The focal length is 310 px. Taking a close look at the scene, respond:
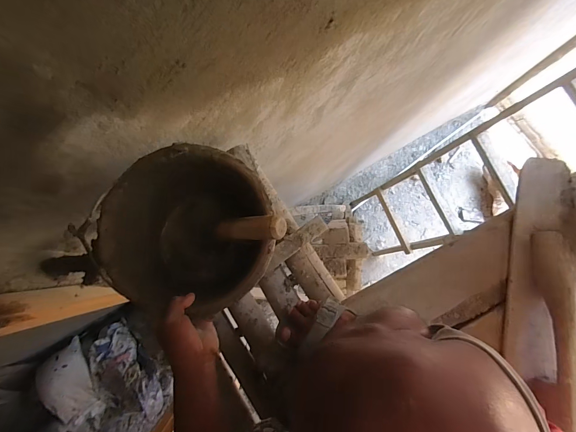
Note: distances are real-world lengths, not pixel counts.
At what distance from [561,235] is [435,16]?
1.795 feet

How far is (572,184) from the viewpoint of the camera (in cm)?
57.6

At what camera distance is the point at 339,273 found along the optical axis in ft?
2.320

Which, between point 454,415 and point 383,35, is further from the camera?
point 383,35

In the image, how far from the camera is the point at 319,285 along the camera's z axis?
0.636 m

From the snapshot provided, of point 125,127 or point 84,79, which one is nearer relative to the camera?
point 84,79

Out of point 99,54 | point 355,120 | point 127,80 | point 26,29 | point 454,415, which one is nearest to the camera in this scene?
point 454,415

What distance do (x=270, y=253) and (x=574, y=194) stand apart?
582 millimetres

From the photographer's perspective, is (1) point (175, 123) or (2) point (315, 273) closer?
(1) point (175, 123)

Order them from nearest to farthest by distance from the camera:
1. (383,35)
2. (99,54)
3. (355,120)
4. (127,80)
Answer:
(99,54) < (127,80) < (383,35) < (355,120)

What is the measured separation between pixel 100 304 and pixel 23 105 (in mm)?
723

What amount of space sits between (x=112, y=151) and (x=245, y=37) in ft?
0.954

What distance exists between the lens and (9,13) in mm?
267

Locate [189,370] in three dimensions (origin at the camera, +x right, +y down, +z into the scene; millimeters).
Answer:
(-125, 195, 390)

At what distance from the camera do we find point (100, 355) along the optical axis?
2.383 metres

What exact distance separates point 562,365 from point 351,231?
443mm

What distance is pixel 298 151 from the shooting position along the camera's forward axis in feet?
3.742

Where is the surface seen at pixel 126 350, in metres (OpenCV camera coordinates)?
(-1.240, 1.035, 2.367)

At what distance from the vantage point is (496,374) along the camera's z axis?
219 millimetres

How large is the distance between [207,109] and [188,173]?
12.3 cm

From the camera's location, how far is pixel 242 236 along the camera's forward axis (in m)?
0.452

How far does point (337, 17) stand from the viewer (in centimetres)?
52.6

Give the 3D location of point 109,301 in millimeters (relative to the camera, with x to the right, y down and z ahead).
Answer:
(-544, 259, 938)
